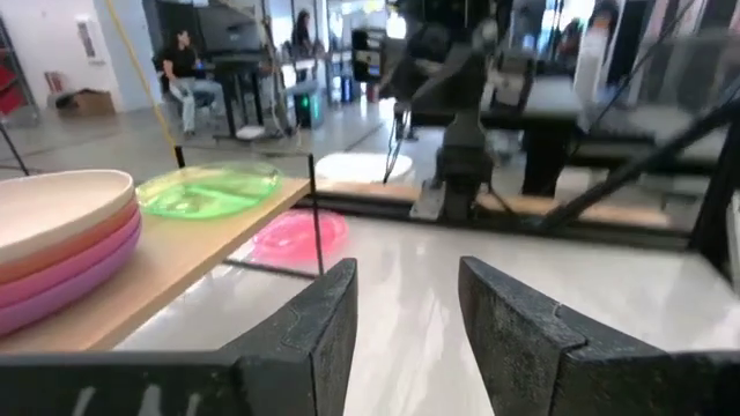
Q1. In this picture, how far from the camera is the spot at (95, 99)?
A1. 5.06 m or so.

Q2. Measure how far the spot at (250, 28) and the spot at (718, 65) are from each other.
A2. Roughly 3.66 m in a straight line.

Q3. If I'm looking through this camera, how far away is the spot at (722, 274)?
A3. About 0.51 m.

Q4. How far away from the viewer does the spot at (0, 222) sit?
A4. Around 0.30 m.

Q5. Need depth of the spot at (444, 102) from the camera.
A5. Close to 0.36 m.

